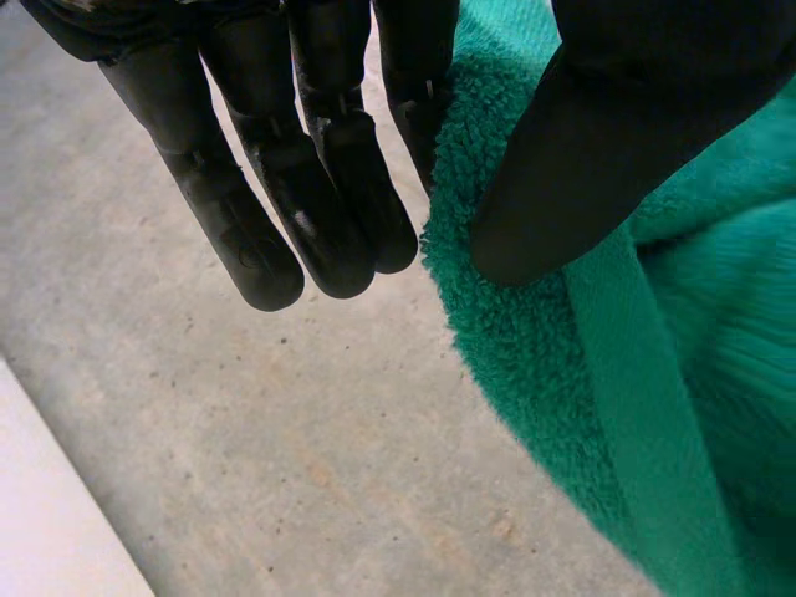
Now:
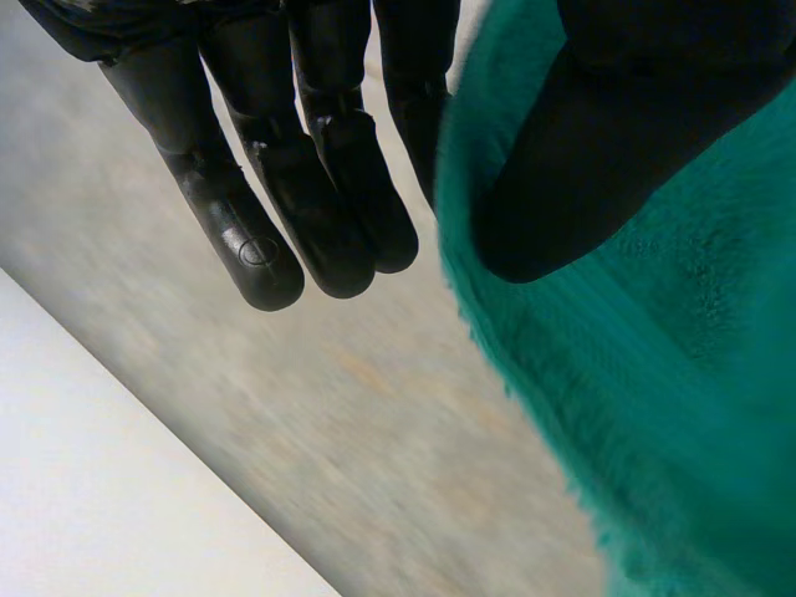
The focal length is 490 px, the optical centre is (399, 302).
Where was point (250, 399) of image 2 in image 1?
[193, 480]
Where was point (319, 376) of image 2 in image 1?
[272, 466]
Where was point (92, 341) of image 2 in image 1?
[35, 385]
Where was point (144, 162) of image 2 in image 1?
[138, 209]
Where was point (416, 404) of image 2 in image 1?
[372, 517]
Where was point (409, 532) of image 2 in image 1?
out of view
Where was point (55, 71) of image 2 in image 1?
[72, 107]
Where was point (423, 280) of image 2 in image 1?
[401, 381]
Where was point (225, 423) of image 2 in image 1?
[159, 503]
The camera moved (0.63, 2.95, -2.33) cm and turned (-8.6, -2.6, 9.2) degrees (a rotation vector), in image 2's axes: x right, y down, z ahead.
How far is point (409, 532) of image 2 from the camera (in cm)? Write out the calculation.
Same point in image 1: out of view, so can't triangulate
Depth by eye ≈ 55.3 cm
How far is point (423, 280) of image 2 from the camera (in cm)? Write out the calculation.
Same point in image 1: (401, 381)
Lens distortion: small
With the camera's turn undone = (401, 381) rotated by (8.6, 2.6, -9.2) degrees = (430, 304)
Shift in y = 304 - 280 = 24 px
Pixels from centre = 304 - 302 = 2 px
Depth = (focal length · move down - pixels from centre · move ahead) / shift = (490 · 2.95 - 2 · (-2.33)) / 24 = (1445.5 - (-4.66)) / 24 = 1450.16 / 24 = 60.4 cm
